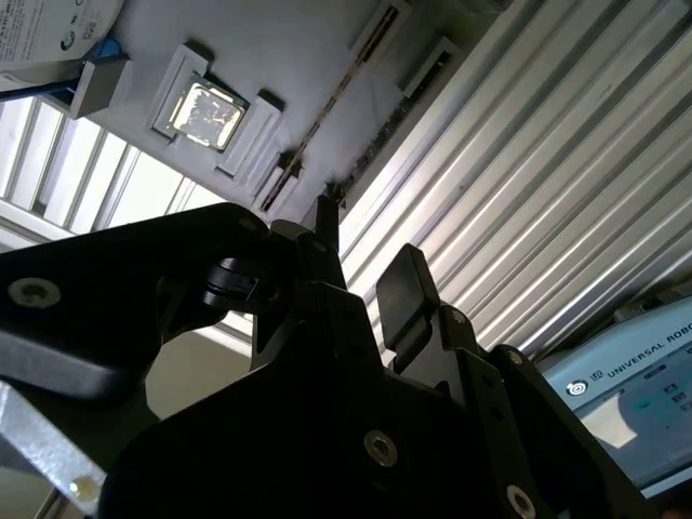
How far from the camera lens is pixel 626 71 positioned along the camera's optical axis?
258 mm

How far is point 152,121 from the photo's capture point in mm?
250

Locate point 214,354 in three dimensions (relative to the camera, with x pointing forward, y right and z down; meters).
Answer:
(0.367, -0.112, 0.082)

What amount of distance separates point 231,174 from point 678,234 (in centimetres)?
32.5

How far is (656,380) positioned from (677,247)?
0.361ft

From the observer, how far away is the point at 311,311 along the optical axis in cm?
9.0

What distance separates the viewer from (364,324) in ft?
0.295

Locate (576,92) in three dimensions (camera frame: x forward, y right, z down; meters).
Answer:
(0.264, 0.144, -0.103)

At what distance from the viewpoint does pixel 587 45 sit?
0.250 m

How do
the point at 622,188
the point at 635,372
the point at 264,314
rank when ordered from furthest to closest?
the point at 635,372
the point at 622,188
the point at 264,314

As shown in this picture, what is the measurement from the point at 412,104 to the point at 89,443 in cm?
23.0

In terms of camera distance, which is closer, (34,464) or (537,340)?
(34,464)

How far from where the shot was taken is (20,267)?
0.069 meters

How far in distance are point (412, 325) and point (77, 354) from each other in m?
0.089

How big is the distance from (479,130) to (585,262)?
14.2 cm

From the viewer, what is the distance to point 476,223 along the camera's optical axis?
1.009ft

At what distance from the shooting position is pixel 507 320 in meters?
0.353

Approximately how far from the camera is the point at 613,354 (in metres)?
0.322

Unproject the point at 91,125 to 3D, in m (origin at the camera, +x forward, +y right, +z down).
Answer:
(0.268, -0.160, -0.084)

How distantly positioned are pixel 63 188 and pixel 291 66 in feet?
0.584

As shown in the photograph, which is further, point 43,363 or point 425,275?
point 425,275

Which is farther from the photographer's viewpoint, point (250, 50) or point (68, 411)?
point (250, 50)

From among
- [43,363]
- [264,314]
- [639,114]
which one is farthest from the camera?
[639,114]
